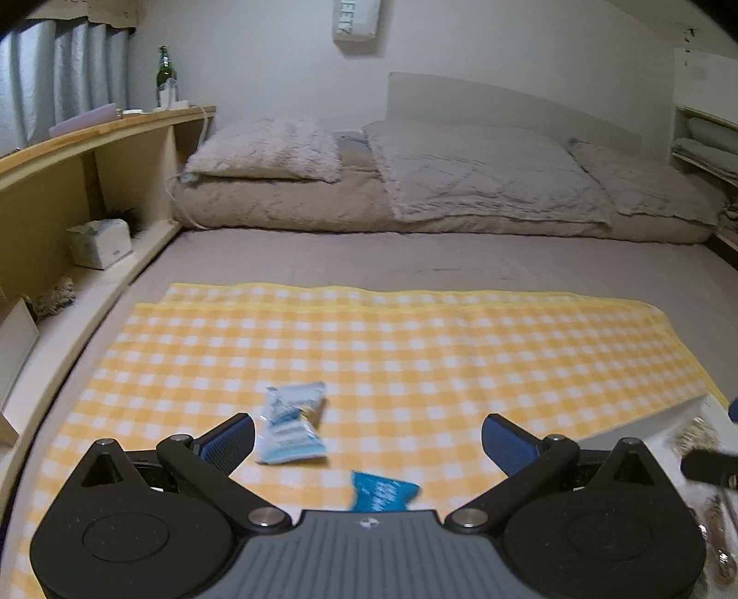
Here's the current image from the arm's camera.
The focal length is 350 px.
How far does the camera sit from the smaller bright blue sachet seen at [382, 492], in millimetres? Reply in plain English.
The estimated depth of the smaller bright blue sachet seen at [382, 492] from the camera is 283 millimetres.
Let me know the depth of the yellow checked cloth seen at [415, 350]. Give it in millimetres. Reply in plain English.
The depth of the yellow checked cloth seen at [415, 350] is 464 millimetres.
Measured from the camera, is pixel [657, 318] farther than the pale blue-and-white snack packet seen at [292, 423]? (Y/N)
Y
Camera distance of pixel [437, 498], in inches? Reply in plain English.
The camera is separated from pixel [437, 498] by 11.6 inches.
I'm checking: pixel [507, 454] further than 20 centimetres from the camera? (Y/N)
N
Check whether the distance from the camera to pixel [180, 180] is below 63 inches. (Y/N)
Y
